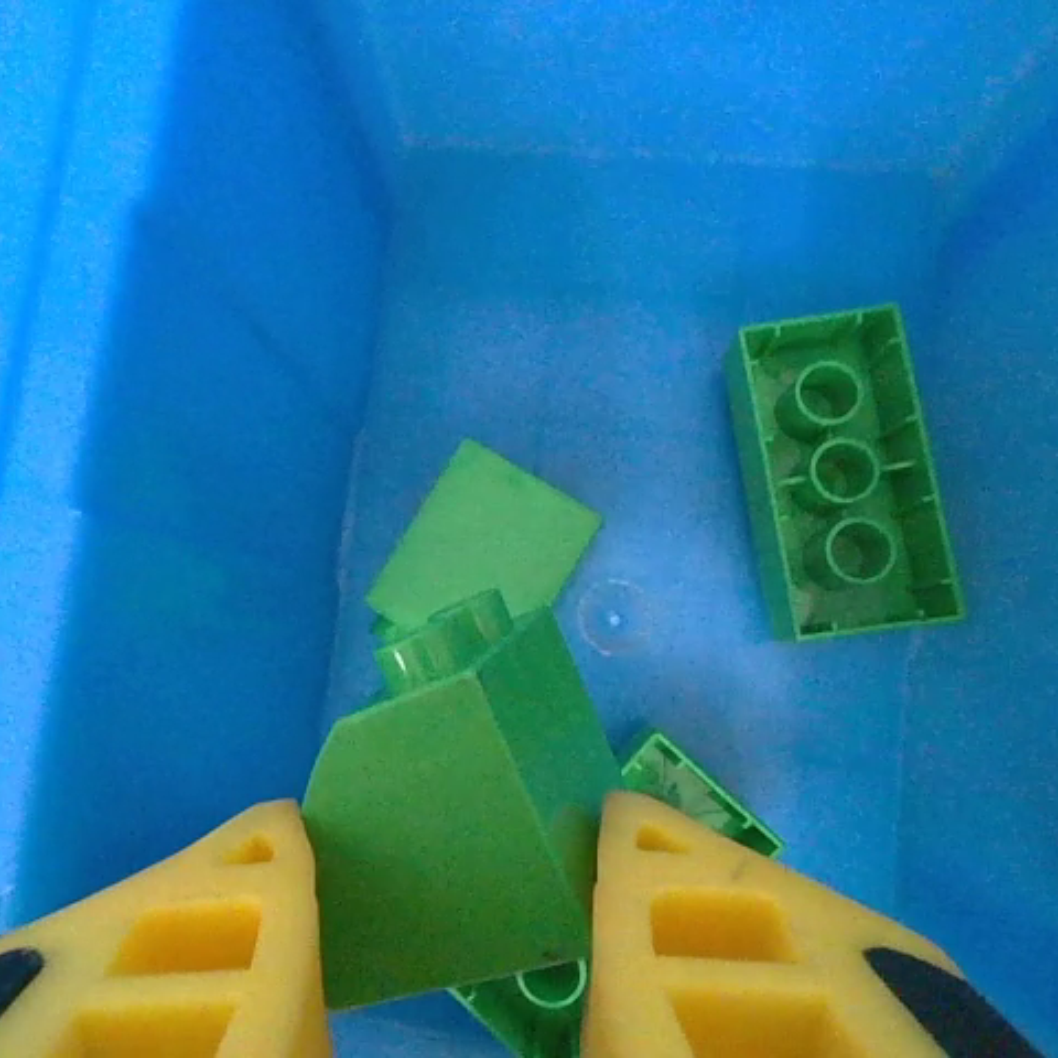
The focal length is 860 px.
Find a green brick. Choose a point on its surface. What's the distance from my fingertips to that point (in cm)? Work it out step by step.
Where the fingertips would meet: at (451, 855), depth ≈ 9.3 cm
Green brick: at (827, 417), depth ≈ 17.8 cm
Ahead = object depth − fingertip depth = 17.8 − 9.3 = 8.5 cm
Right of the fingertips ≈ 7.9 cm
Down from the fingertips ≈ -5.9 cm
Total distance = √(ahead² + right² + down²) = √(8.5² + 7.9² + (-5.9)²) = 13.0 cm
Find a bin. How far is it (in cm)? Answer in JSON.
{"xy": [285, 247], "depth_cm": 14.5}
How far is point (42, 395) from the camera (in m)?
0.10
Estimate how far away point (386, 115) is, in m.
0.19
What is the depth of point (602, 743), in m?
0.11
